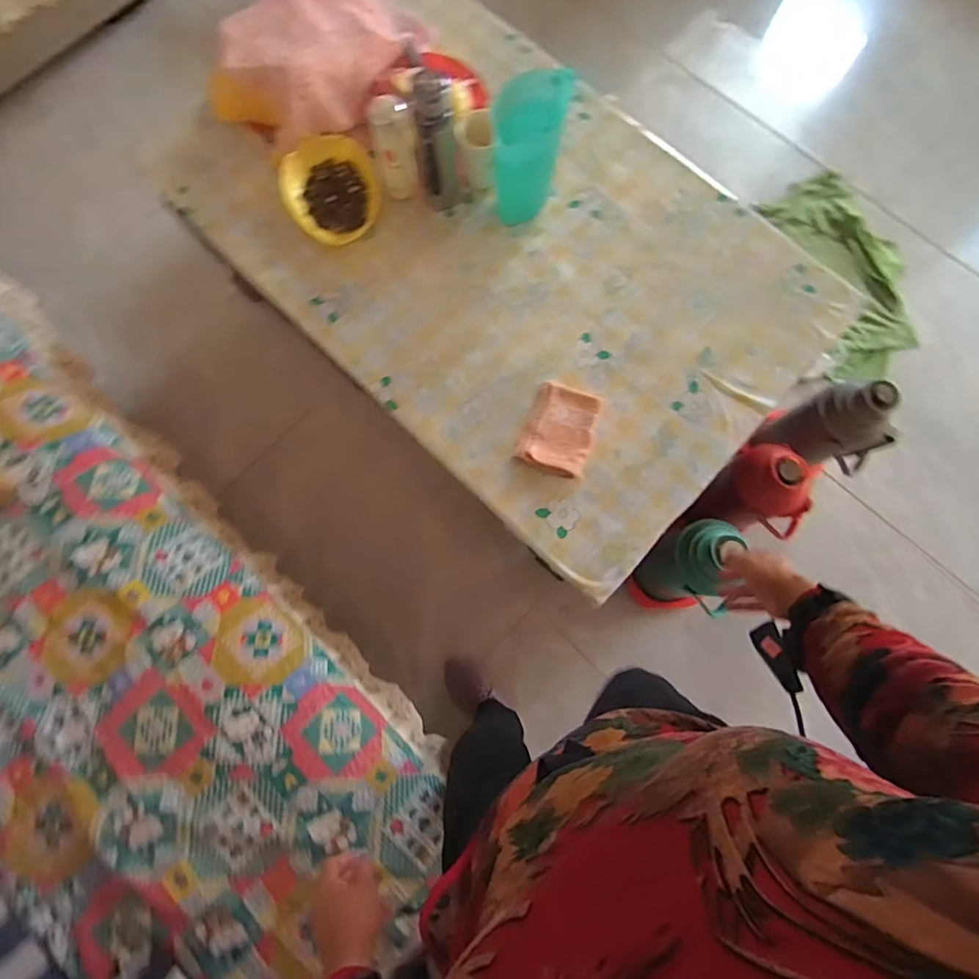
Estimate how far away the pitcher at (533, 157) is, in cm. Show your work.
Endpoints: (543, 68), (504, 224)
Physical size ~ 29.4 cm
Apparent size = sqrt((543 - 504)**2 + (224 - 68)**2) = 161 px
Focal length ~ 520 px
Depth = focal length * physical size / apparent size = 520 * 29.4 / 161 = 95.0 cm
